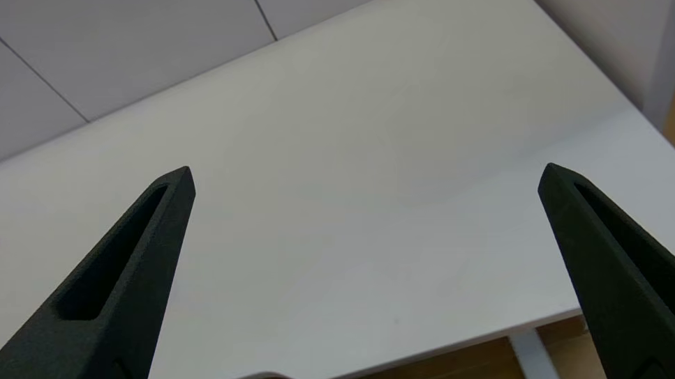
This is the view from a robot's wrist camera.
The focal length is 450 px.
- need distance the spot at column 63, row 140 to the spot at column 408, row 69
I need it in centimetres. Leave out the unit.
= 64.9
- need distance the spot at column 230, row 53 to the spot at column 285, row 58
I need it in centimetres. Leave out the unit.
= 9.9
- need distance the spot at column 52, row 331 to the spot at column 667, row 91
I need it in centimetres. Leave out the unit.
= 52.7
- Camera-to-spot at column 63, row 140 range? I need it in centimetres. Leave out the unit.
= 83.2
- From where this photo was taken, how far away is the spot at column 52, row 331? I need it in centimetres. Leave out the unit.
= 7.2
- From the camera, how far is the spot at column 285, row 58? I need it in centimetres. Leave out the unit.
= 75.6
